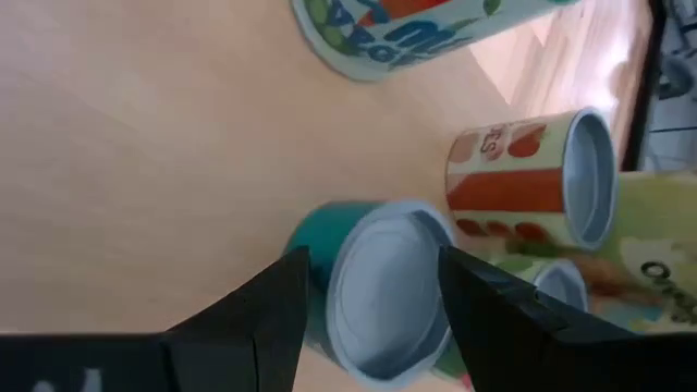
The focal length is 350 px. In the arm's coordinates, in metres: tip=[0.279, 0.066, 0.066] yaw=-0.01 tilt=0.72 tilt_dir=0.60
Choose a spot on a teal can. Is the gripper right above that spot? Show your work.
Teal can: pixel (380, 299)
Going straight down, the gripper lands at: (359, 254)
Offset right in the image ≈ 0.010 m
Offset up in the image ≈ -0.017 m
Image right, in the arm's axes = (cos(yaw), sin(yaw)) = (cos(-0.01), sin(-0.01)) = (1.000, -0.010)
Image up, in the arm's axes = (-sin(yaw), cos(yaw)) = (0.010, 1.000)
Move = offset right · image right + offset up · image up = 0.010 · (1.000, -0.010) + (-0.017) · (0.010, 1.000) = (0.010, -0.017) m
New position = tip + move = (0.279, 0.066) + (0.010, -0.017) = (0.289, 0.049) m
Length of the move = √(0.010² + (-0.017)²) = 0.01972 m
Lined up (within 0.02 m)? 0.01972 < 0.02, so yes
